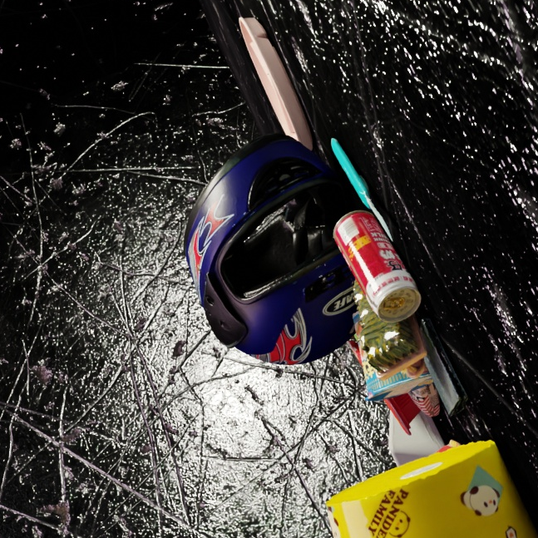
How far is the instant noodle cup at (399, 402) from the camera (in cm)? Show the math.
Edge pixels: (348, 342), (410, 431)
Real size across the line of sight ≈ 18.6 cm
Size in the image = sqrt((410 - 348)^2 + (431 - 342)^2) = 108 px
Focal length ≈ 760 px
Depth = focal length * real size / size in the image = 760 * 18.6 / 108 = 130.9 cm
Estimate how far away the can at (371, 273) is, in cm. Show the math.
Edge pixels: (346, 213), (406, 318)
Real size across the line of sight ≈ 13.1 cm
Size in the image = sqrt((406 - 346)^2 + (318 - 213)^2) = 121 px
Depth = focal length * real size / size in the image = 760 * 13.1 / 121 = 82.3 cm
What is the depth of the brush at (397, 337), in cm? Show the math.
Edge pixels: (355, 281), (386, 379)
Real size across the line of sight ≈ 11.6 cm
Size in the image = sqrt((386 - 355)^2 + (379 - 281)^2) = 103 px
Depth = focal length * real size / size in the image = 760 * 11.6 / 103 = 85.6 cm
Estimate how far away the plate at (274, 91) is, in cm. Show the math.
Edge pixels: (249, 17), (308, 148)
Real size across the line of sight ≈ 22.2 cm
Size in the image = sqrt((308 - 249)^2 + (148 - 17)^2) = 144 px
Depth = focal length * real size / size in the image = 760 * 22.2 / 144 = 117.2 cm
